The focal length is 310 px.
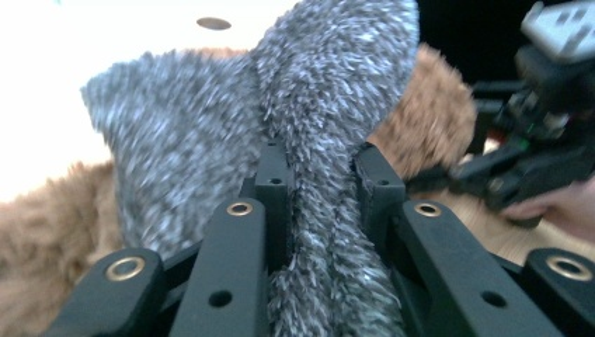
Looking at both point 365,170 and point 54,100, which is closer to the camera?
point 365,170

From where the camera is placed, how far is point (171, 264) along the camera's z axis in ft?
0.23

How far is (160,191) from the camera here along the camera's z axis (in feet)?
0.35

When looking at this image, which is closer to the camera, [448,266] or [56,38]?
[448,266]

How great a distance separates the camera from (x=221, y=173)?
11.1 centimetres

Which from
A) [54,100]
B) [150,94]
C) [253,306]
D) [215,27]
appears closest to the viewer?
[253,306]

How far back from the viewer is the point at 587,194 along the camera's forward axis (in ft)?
0.64

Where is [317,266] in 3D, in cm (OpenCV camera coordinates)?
(0.5, 2.6, 8.2)

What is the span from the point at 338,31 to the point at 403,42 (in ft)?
0.07

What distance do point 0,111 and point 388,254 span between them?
318mm

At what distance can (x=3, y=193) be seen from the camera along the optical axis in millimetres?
200

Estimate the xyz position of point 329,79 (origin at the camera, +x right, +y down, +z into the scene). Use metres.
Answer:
(0.010, -0.028, 0.095)

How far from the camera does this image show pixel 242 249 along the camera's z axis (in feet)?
0.20

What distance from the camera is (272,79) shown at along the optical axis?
0.373ft

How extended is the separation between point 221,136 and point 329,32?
5.5 cm

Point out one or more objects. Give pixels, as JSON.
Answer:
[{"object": "brown plush toy", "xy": [428, 106]}]

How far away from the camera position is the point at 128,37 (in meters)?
0.36

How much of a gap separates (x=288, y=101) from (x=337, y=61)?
0.066 ft
